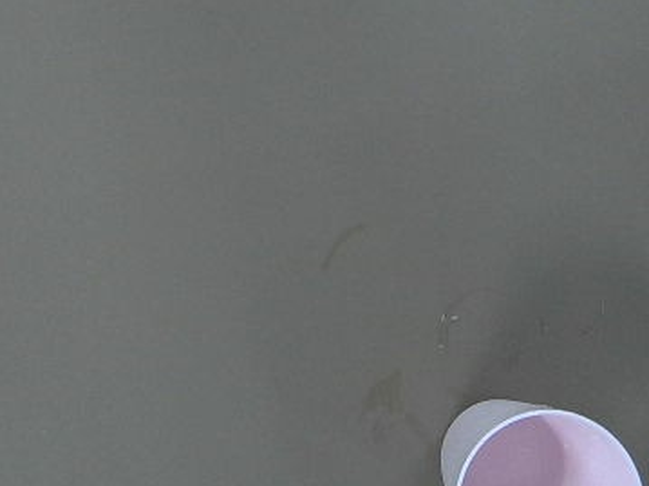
Q: Distance from the surface at x=96, y=244 to the surface at x=523, y=456?
A) 23 cm
B) 11 cm
C) 16 cm
D) 35 cm
A: A
Q: I want to know how far the surface at x=523, y=456 is from the camera.
A) 148 cm
B) 79 cm
C) 42 cm
D) 23 cm
A: C
Q: How far is the surface at x=29, y=284 from where the picture was taken?
A) 151 cm
B) 41 cm
C) 79 cm
A: B
